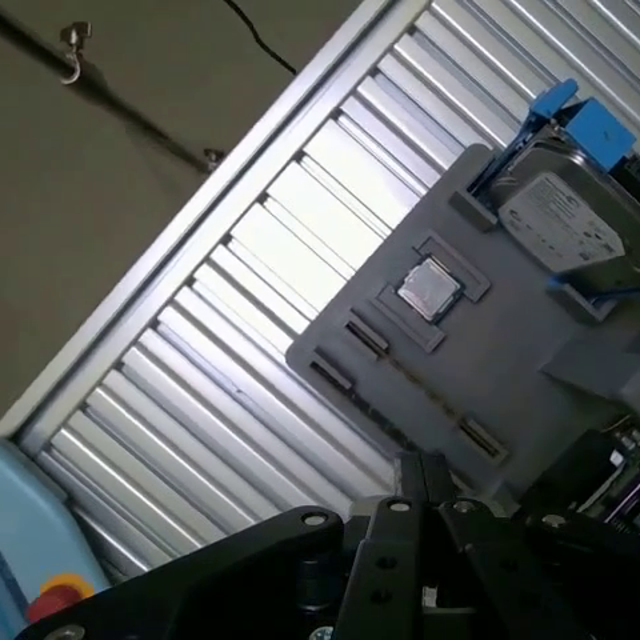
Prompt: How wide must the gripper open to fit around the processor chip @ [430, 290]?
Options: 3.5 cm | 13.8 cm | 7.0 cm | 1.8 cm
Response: 3.5 cm

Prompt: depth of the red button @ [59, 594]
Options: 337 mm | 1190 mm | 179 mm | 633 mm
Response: 337 mm

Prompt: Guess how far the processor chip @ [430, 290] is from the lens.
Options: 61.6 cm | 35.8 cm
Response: 35.8 cm

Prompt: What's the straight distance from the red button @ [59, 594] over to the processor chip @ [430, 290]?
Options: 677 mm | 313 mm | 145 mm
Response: 313 mm

